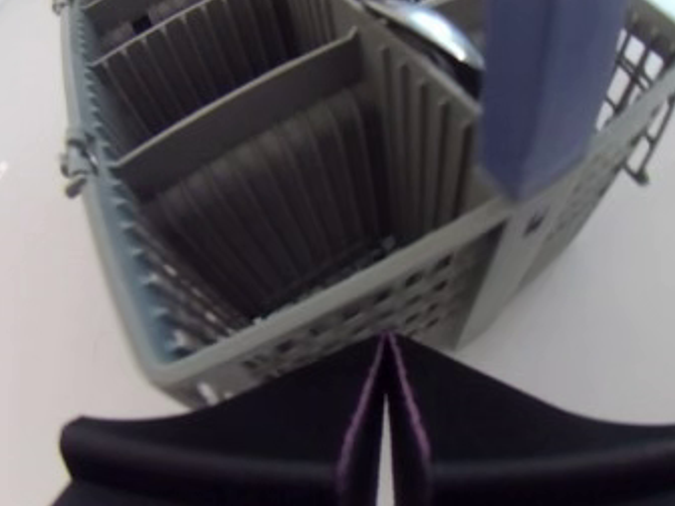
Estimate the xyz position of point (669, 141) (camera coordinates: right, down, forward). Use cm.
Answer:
(18.7, -6.3, 20.2)

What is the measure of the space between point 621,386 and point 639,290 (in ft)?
0.152

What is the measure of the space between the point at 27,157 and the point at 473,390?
1.112 ft

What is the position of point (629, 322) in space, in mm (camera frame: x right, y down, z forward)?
(127, 32, 169)

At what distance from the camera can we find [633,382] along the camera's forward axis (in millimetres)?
158

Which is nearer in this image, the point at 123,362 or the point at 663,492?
the point at 663,492

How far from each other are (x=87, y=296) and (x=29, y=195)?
0.106 m

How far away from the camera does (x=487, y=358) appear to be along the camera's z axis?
0.174 metres

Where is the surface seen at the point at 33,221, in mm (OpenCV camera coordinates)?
(-197, -18, 246)

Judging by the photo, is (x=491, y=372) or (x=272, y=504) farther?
(x=491, y=372)

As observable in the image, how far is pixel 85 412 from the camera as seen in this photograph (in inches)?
7.45

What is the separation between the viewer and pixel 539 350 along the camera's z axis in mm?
172

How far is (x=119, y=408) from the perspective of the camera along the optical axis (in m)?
0.188

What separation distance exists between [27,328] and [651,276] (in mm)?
327

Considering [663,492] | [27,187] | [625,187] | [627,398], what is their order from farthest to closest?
[27,187], [625,187], [627,398], [663,492]

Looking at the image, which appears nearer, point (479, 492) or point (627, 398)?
point (479, 492)

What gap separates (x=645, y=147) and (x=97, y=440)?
26.4 centimetres

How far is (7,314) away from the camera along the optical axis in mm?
221

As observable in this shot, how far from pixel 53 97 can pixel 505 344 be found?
1.189 feet

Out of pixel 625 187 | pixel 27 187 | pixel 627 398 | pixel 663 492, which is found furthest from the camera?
pixel 27 187

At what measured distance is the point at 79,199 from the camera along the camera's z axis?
24.5 centimetres

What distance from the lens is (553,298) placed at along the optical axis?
180 mm

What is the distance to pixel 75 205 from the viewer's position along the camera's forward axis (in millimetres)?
244
